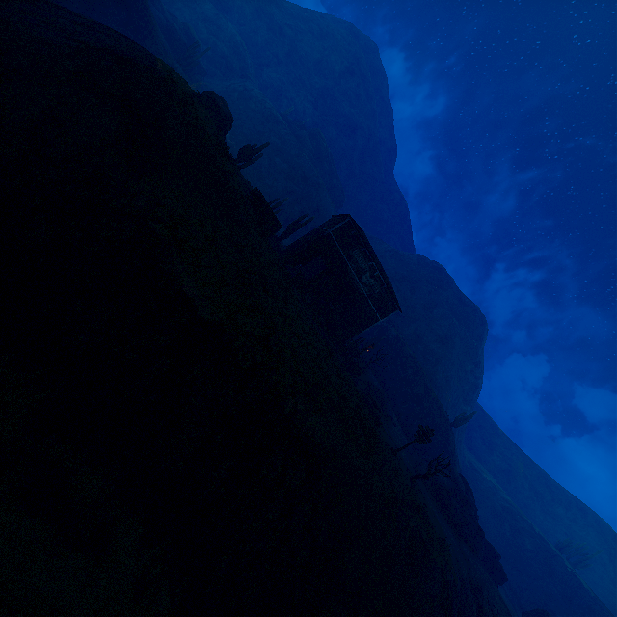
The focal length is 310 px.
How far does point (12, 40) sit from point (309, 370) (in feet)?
62.2

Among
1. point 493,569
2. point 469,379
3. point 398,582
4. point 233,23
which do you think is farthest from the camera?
point 233,23

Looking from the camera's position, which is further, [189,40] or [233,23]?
[233,23]

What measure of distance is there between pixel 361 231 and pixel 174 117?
17.2 m

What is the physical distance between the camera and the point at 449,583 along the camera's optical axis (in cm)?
1880

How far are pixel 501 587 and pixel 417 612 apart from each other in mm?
37875

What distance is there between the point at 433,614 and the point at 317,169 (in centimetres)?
6127

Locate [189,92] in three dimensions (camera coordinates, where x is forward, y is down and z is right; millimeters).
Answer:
(17266, -12113, -6663)

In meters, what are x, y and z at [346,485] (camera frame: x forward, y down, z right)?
(14.71, 8.44, 1.82)

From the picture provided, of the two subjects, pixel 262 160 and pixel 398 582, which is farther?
pixel 262 160

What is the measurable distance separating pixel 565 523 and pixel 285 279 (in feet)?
311

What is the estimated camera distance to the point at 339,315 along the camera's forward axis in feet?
96.0

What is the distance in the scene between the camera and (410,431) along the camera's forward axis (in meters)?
39.6

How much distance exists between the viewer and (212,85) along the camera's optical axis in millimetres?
59312

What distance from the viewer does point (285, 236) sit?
109ft

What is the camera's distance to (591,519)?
239 feet

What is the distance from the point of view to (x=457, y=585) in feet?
69.9

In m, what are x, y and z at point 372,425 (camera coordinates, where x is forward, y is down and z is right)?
(20.70, 7.86, 4.30)

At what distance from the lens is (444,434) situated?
41406 mm

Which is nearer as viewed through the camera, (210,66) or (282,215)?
(282,215)

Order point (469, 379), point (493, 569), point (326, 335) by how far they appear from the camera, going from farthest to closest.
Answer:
point (469, 379)
point (493, 569)
point (326, 335)

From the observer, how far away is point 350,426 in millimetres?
17656

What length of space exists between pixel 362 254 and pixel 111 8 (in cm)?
3469
